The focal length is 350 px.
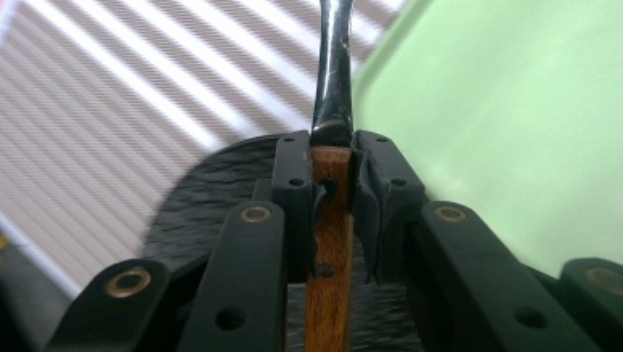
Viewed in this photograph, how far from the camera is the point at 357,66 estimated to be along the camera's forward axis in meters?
0.209

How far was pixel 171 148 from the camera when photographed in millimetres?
241

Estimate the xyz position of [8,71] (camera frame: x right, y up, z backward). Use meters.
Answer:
(-0.238, 0.082, -0.270)

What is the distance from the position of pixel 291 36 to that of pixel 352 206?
0.501 ft

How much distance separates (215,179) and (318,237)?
0.129 metres

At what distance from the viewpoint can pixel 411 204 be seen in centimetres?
8.1

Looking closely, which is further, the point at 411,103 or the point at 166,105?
the point at 166,105

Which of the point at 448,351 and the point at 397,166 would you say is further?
the point at 397,166

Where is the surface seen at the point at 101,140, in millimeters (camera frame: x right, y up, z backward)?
(-154, 26, -253)

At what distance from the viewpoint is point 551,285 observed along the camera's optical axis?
0.215ft

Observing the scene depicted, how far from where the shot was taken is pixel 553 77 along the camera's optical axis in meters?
0.184

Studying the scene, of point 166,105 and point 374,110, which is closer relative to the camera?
point 374,110

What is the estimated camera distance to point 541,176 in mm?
188

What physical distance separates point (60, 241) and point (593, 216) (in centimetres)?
35.4

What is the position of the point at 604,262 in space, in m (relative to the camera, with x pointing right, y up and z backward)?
(0.055, -0.016, -0.065)

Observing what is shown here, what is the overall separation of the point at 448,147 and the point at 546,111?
5.3 cm

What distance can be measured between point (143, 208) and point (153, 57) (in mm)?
106

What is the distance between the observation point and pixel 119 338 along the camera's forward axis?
5.0 centimetres

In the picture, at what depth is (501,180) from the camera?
19.3 centimetres

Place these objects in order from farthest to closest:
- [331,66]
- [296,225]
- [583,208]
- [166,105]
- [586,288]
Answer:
[166,105], [583,208], [331,66], [296,225], [586,288]

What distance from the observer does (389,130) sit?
20.4 centimetres

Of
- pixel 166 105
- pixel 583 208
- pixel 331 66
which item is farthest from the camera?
pixel 166 105

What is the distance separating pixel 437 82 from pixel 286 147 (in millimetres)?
132
